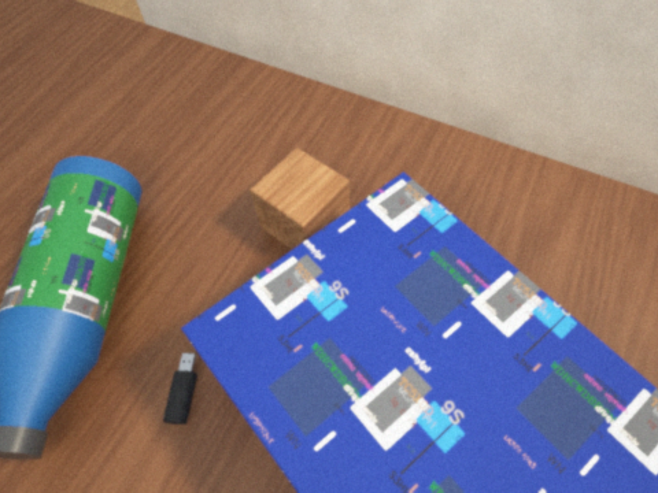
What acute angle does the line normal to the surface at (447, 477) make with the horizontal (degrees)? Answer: 90°
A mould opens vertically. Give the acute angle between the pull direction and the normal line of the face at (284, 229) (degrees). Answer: 90°
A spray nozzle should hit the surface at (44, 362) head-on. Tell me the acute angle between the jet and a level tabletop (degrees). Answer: 47°
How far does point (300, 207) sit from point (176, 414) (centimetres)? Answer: 15 cm
